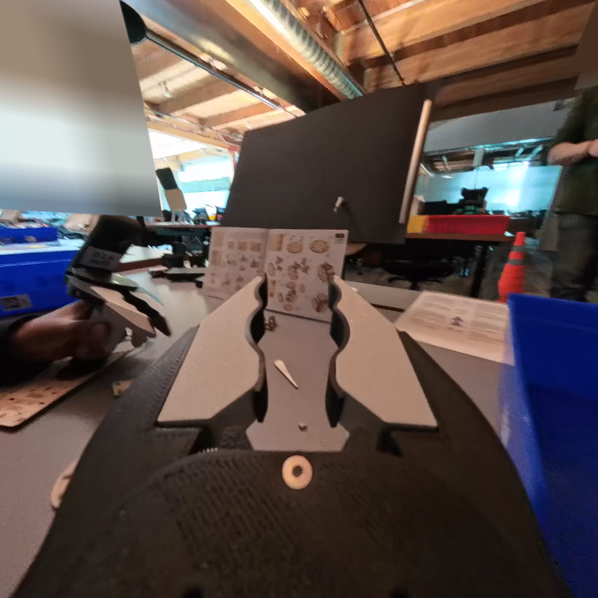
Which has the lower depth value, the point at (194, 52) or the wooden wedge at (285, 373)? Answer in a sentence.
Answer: Weighing the point at (194, 52) against the wooden wedge at (285, 373) for camera distance, the nearer is the wooden wedge at (285, 373).
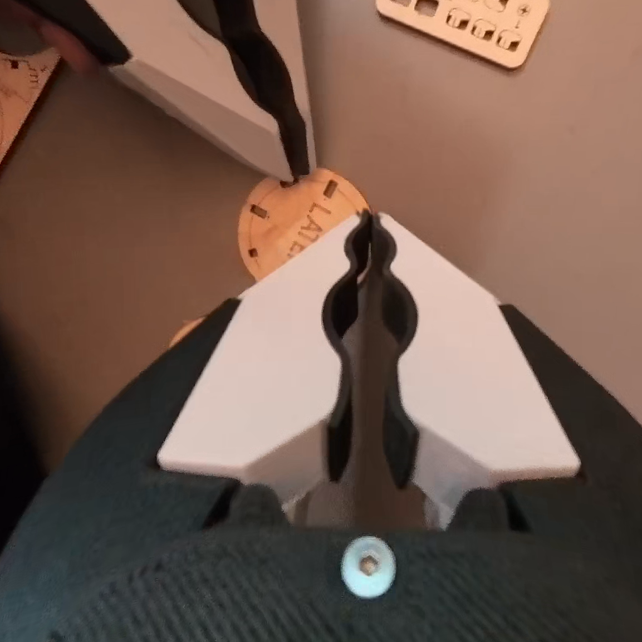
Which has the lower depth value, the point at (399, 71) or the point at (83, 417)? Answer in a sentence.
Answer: Weighing the point at (399, 71) against the point at (83, 417) for camera distance, the nearer is the point at (399, 71).
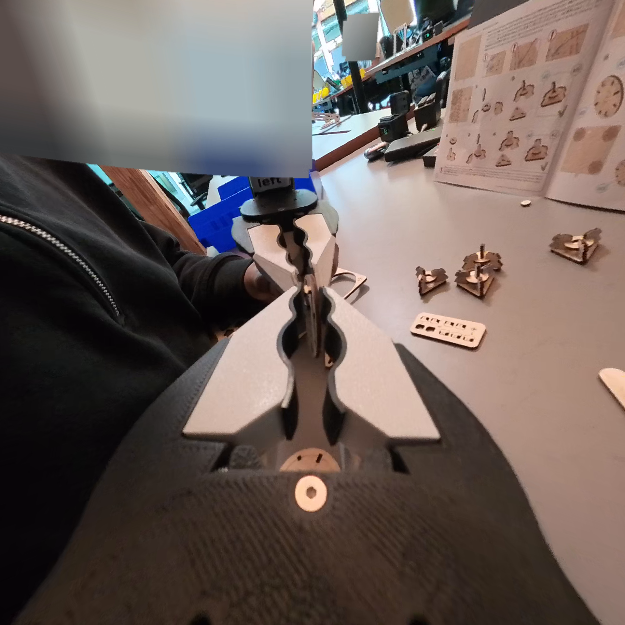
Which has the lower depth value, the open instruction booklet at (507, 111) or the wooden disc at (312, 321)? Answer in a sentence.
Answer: Weighing the open instruction booklet at (507, 111) against the wooden disc at (312, 321) for camera distance, the nearer is the wooden disc.
